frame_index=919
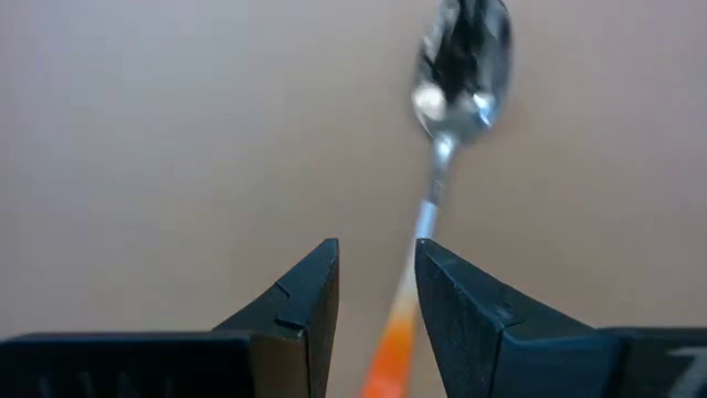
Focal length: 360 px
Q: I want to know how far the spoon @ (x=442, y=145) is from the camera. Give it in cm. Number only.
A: 15.2
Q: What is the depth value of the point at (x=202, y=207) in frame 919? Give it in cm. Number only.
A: 19.2
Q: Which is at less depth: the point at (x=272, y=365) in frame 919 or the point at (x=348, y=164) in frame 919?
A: point at (x=272, y=365) in frame 919
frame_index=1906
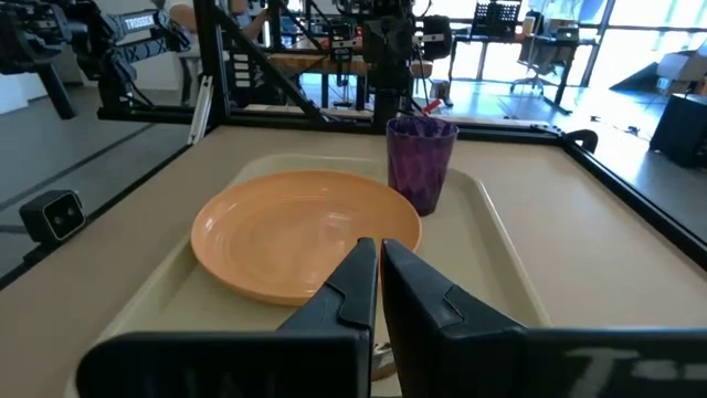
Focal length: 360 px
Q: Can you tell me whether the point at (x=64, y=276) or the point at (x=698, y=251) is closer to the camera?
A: point at (x=64, y=276)
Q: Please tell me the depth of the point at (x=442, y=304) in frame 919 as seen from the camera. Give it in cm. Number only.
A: 8.3
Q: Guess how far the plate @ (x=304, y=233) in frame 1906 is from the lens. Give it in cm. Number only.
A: 44.3
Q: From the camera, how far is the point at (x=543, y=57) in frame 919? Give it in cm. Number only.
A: 14.9
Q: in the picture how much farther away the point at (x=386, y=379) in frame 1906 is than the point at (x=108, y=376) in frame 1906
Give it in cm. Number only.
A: 25.0
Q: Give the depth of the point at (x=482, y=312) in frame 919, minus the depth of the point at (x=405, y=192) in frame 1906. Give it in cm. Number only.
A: -41.4
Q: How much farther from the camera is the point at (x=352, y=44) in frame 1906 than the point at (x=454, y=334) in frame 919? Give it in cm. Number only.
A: 50.1
